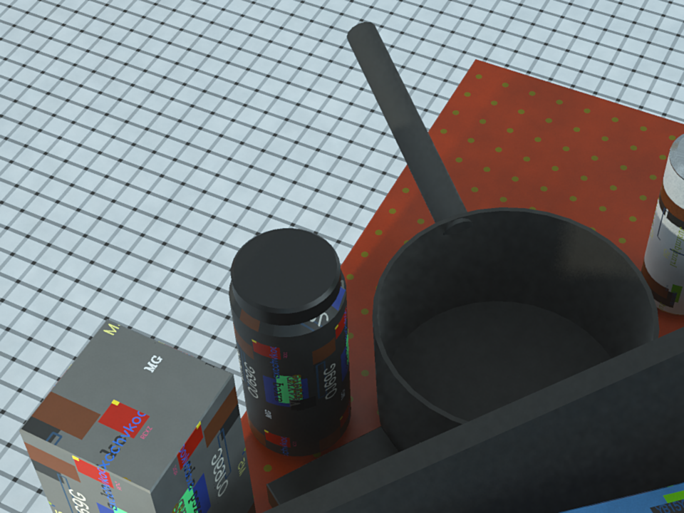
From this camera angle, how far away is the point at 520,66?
214.1 cm

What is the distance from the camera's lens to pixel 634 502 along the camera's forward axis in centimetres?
65.9

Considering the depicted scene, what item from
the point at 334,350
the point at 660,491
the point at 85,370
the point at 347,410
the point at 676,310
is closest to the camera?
the point at 85,370

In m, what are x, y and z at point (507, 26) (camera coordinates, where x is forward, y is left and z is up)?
(2.206, -0.283, 0.392)

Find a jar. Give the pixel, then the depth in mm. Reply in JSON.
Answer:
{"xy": [292, 340], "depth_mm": 721}

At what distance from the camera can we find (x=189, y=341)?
1.801m

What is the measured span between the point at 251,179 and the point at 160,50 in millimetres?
345

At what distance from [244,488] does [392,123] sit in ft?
0.977

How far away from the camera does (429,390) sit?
2.778 feet

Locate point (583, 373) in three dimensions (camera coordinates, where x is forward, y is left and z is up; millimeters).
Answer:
(654, -122, -59)

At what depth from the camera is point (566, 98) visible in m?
1.025

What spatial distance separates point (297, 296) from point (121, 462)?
0.173 metres

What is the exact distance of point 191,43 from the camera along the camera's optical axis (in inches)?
86.62

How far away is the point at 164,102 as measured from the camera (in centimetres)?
211.0

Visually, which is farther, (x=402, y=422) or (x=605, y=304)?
(x=605, y=304)

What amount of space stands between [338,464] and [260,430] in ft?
0.184

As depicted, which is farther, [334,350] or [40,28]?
[40,28]

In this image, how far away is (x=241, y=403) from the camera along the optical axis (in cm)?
173.3
